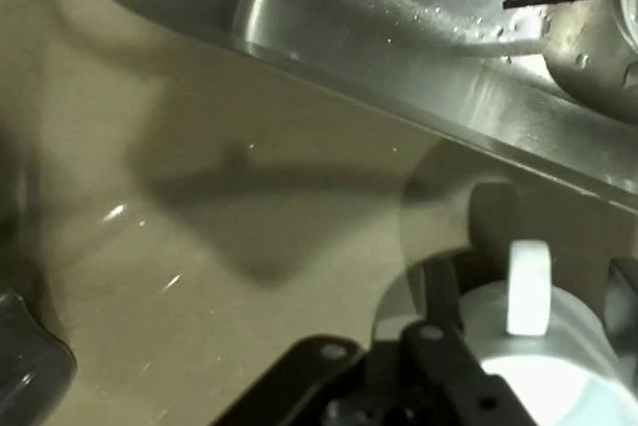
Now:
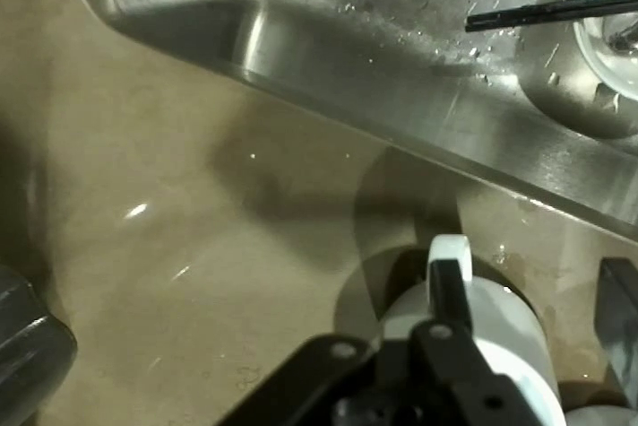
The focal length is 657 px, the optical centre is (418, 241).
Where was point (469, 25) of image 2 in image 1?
[508, 1]
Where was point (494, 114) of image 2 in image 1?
[518, 97]
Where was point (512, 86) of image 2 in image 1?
[538, 67]
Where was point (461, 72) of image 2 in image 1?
[483, 52]
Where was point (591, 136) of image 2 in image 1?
[622, 121]
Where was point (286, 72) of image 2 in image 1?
[295, 52]
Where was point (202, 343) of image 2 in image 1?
[220, 358]
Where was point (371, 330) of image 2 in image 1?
hidden
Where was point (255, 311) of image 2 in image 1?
[283, 323]
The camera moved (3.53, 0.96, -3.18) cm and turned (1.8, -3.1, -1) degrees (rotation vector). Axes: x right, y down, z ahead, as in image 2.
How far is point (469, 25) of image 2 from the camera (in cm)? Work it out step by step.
Same point in image 1: (508, 1)
Lens distortion: small
Without the rotation = (508, 1) rotated by (-1.8, 3.1, 1) degrees = (547, 24)
Disparity in x = 547 - 469 = 78 px
Pixels from centre = 547 - 418 = 129 px
Depth = (focal length * move right - pixels from centre * move ahead) / disparity = (657 * 3.53 - 129 * (-3.18)) / 78 = (2319.21 - (-410.22)) / 78 = 2729.43 / 78 = 35.0 cm
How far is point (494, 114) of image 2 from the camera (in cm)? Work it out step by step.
Same point in image 1: (518, 97)
Lens distortion: small
Without the rotation = (518, 97) rotated by (-1.8, 3.1, 1) degrees = (556, 119)
Disparity in x = 556 - 494 = 62 px
Pixels from centre = 556 - 418 = 138 px
Depth = (focal length * move right - pixels from centre * move ahead) / disparity = (657 * 3.53 - 138 * (-3.18)) / 62 = (2319.21 - (-438.84)) / 62 = 2758.05 / 62 = 44.5 cm
